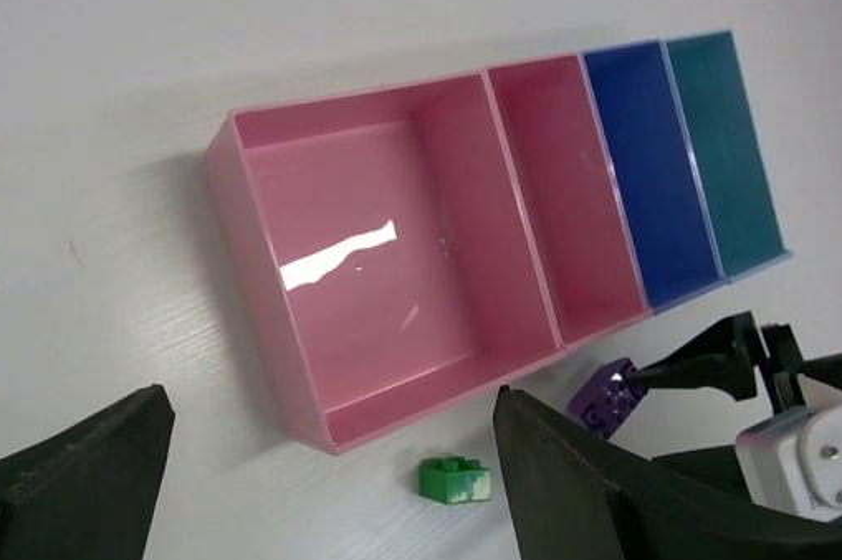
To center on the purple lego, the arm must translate right.
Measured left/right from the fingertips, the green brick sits 2.4in to the right.
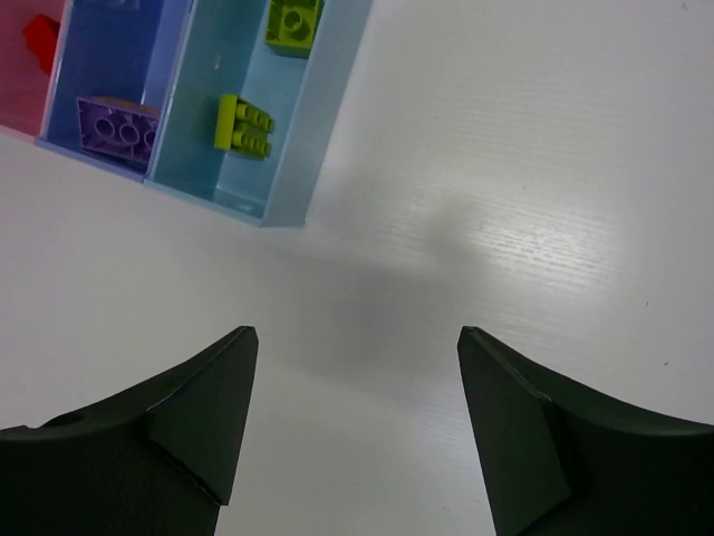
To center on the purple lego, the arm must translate left.
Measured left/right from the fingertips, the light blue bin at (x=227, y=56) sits 3.2in to the left.
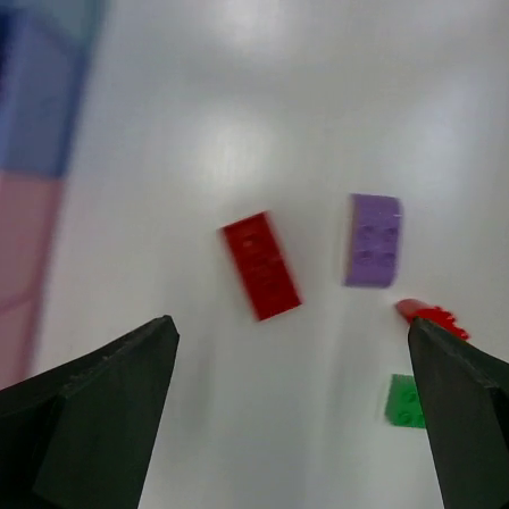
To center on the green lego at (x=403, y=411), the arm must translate right.
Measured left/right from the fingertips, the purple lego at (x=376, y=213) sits 2.0in to the right.
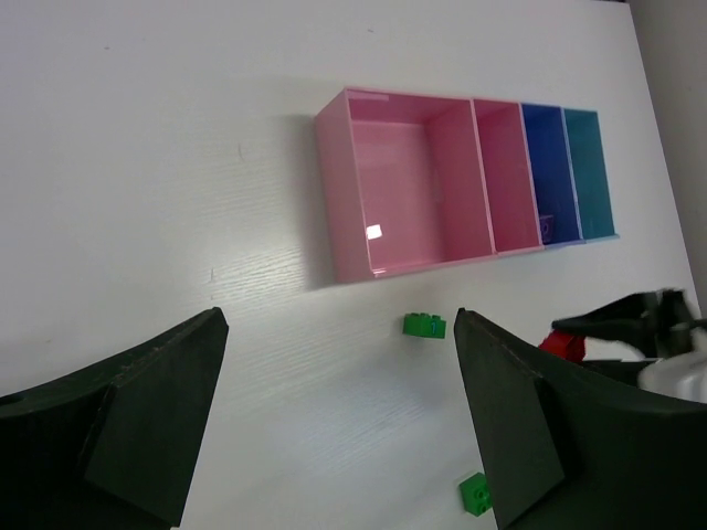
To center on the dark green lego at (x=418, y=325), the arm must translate right.
